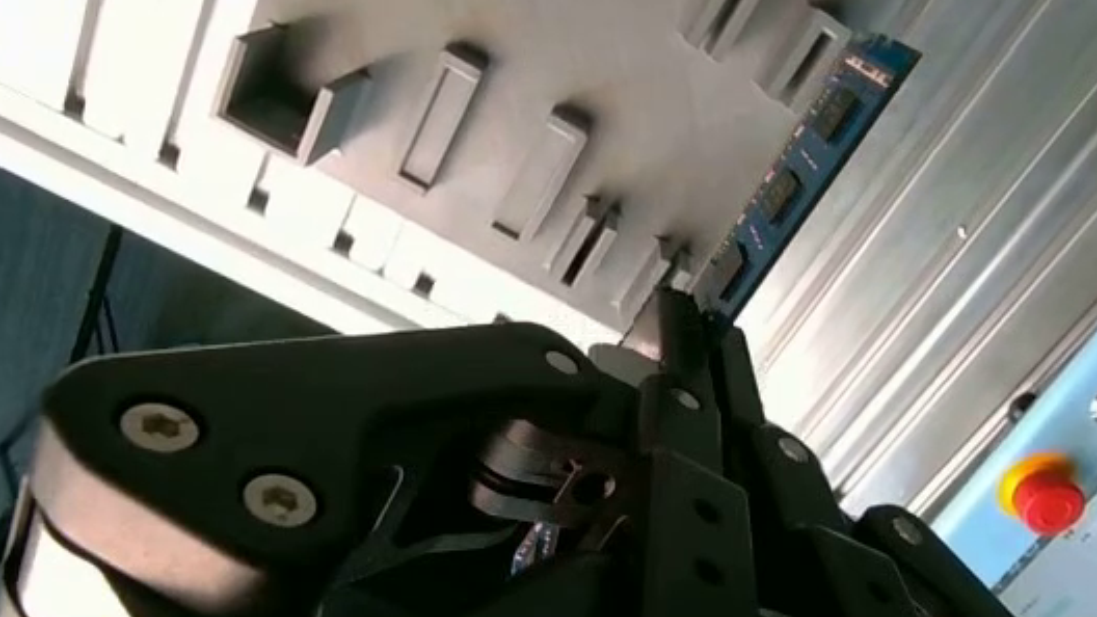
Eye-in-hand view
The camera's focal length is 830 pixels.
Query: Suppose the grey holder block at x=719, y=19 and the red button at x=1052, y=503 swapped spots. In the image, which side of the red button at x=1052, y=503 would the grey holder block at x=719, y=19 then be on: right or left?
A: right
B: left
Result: A: right
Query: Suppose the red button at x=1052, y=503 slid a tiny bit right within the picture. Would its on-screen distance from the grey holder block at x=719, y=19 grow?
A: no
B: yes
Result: B: yes
